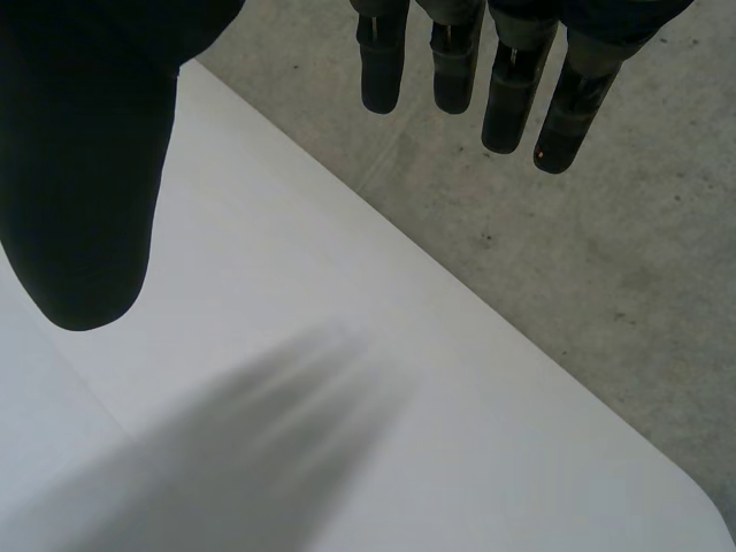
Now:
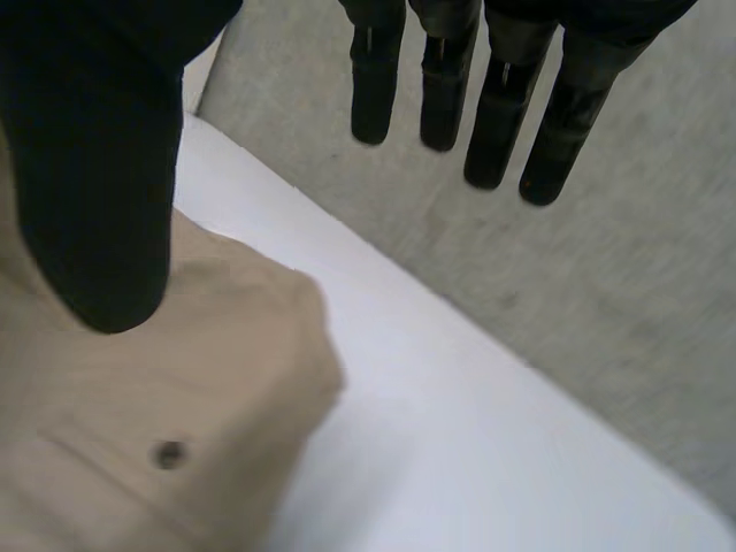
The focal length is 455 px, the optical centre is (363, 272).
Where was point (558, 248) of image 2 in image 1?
[546, 181]
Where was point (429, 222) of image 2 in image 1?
[400, 148]
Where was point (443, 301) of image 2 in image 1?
[411, 241]
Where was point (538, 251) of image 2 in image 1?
[524, 184]
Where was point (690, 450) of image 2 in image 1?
[676, 416]
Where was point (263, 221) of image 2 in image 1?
[202, 127]
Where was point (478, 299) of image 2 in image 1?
[451, 239]
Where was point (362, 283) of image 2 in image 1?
[316, 207]
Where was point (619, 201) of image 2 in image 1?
[622, 126]
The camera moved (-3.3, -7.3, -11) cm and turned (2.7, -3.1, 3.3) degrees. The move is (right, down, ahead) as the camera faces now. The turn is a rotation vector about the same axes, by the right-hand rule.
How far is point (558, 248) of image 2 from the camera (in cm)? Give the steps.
Same point in image 1: (546, 181)
Lens distortion: small
Corrected for the turn = (546, 181) rotated by (-2.7, 3.1, -3.3) degrees = (568, 190)
Parallax in y = 190 - 248 = -58 px
Pixels from centre = 190 - 272 = -82 px
Depth = (focal length * move down - pixels from centre * move ahead) / parallax = (455 * (-7.3) - (-82) * (-11)) / (-58) = (-3321.5 - 902) / (-58) = -4223.5 / (-58) = 72.8 cm
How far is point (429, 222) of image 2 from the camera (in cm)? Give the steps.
Same point in image 1: (400, 148)
Lens distortion: small
Corrected for the turn = (400, 148) rotated by (-2.7, 3.1, -3.3) degrees = (418, 168)
Parallax in y = 168 - 222 = -54 px
Pixels from centre = 168 - 272 = -104 px
Depth = (focal length * move down - pixels from centre * move ahead) / parallax = (455 * (-7.3) - (-104) * (-11)) / (-54) = (-3321.5 - 1144) / (-54) = -4465.5 / (-54) = 82.7 cm
